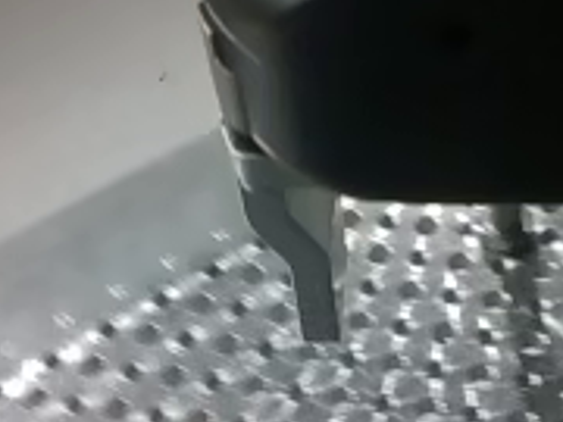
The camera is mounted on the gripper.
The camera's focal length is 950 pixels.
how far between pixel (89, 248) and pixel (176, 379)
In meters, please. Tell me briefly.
The Euclidean distance from pixel (89, 248) to pixel (176, 379) measures 0.069 m.
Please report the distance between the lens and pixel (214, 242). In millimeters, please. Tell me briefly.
From the viewpoint of this photo, pixel (214, 242) is 346 mm away.
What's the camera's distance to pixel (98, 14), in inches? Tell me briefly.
In this image, the depth of pixel (98, 14) is roughly 53.6 in.
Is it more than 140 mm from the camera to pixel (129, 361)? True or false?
true
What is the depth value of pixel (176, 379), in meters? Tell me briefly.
Pixel (176, 379) has a depth from the camera of 0.315 m.
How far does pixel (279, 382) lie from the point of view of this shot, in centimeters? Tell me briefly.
Pixel (279, 382) sits 30.3 cm from the camera.
